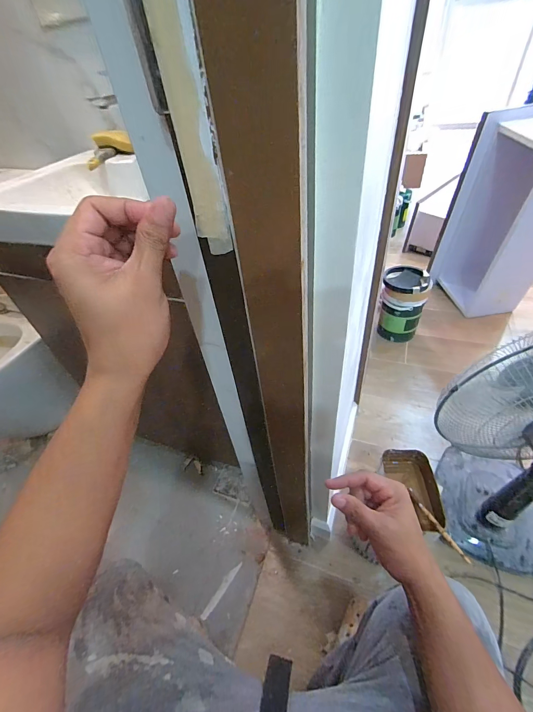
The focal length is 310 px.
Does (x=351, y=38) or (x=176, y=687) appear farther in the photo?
(x=176, y=687)

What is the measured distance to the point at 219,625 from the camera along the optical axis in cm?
80.2

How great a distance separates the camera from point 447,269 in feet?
5.051

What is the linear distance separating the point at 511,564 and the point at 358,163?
1.019m

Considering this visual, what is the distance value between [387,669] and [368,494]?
8.06 inches

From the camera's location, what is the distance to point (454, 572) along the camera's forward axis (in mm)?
806

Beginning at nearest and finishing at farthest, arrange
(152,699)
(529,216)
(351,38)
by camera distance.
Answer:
(351,38), (152,699), (529,216)

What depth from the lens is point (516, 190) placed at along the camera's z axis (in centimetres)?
113.1

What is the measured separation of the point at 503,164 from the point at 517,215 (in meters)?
0.203

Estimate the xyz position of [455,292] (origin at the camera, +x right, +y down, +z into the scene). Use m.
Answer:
(0.928, -0.310, 1.536)

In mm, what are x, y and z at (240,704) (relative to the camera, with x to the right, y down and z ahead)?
(-31, 414, 372)

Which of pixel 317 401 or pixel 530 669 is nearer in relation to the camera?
pixel 317 401

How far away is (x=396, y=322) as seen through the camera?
1345mm

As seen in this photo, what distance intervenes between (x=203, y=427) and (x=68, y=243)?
97.8cm

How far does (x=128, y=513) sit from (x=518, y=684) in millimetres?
1056

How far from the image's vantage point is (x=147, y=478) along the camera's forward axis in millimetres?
1072

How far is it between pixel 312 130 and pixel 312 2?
0.063 metres

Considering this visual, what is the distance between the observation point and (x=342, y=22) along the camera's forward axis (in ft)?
0.623

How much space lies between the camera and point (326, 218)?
0.897ft

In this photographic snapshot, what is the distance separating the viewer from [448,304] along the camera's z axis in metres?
1.457

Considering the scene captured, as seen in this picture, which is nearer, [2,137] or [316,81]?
[316,81]

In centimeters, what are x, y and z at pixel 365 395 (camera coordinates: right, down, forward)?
(37.8, 15.2, 119.4)

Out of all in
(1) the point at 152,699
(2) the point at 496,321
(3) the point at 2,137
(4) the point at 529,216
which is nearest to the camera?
(1) the point at 152,699
